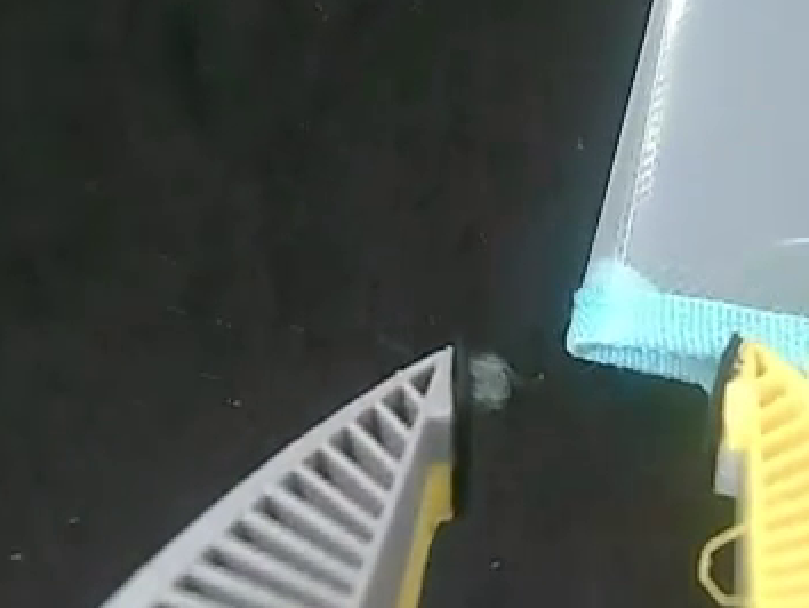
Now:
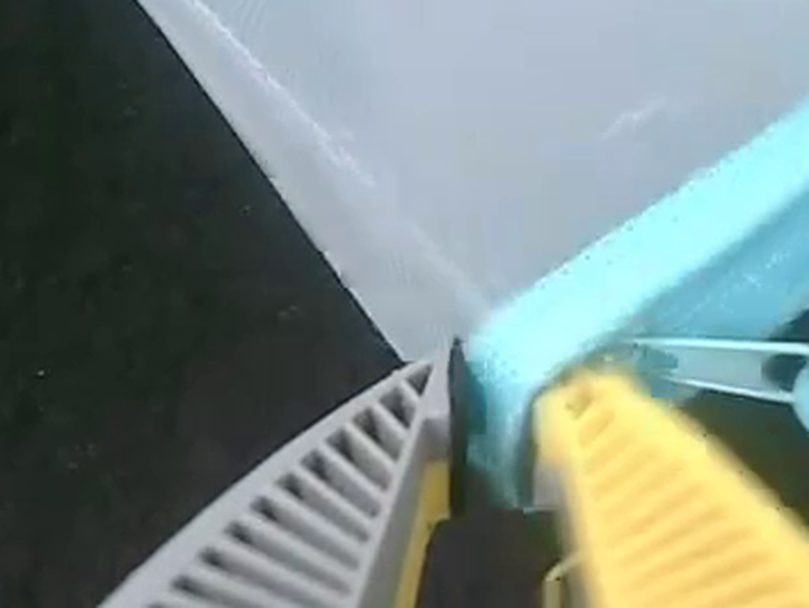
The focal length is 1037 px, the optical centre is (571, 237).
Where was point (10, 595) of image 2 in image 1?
[505, 336]
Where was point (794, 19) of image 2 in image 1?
out of view
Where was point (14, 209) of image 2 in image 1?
out of view
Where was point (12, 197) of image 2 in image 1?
out of view
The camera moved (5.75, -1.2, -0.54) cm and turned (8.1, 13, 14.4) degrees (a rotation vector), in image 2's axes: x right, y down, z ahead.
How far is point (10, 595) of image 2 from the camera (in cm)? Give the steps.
Match in image 1: (505, 336)
Lens distortion: small
Corrected for the turn = (505, 336) rotated by (-8.1, -13, -14.4) degrees = (307, 538)
Disparity in x = 307 - 10 = 297 px
Pixels from centre = 307 - 571 = -264 px
Depth = (focal length · move right - pixels from centre · move ahead) / disparity = (1037 · 5.75 - (-264) · (-0.54)) / 297 = (5962.75 - 142.56) / 297 = 5820.19 / 297 = 19.6 cm
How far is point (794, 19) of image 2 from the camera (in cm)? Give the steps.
Match in image 1: out of view, so can't triangulate
Depth by eye ≈ 21.7 cm
